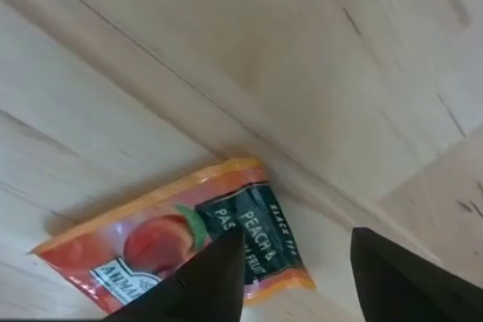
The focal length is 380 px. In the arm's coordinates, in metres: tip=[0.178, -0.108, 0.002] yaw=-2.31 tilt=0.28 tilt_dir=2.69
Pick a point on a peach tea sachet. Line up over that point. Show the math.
Peach tea sachet: at (173, 252)
Going straight down, the gripper lands at: (289, 204)
Error right in the image ≈ -0.038 m
Error up in the image ≈ -0.013 m
Image right, in the arm's axes = (cos(yaw), sin(yaw)) = (cos(-2.31), sin(-2.31)) = (-0.674, -0.739)
Image up, in the arm's axes = (-sin(yaw), cos(yaw)) = (0.739, -0.674)
Move = error right · image right + error up · image up = -0.038 · (-0.674, -0.739) + (-0.013) · (0.739, -0.674) = (0.016, 0.037) m
Goal = tip + move = (0.178, -0.108) + (0.016, 0.037) = (0.194, -0.071) m
Length of the move = √(0.016² + 0.037²) = 0.040 m
Lined up already (within 0.02 m)? 0.040 ≥ 0.02, so no
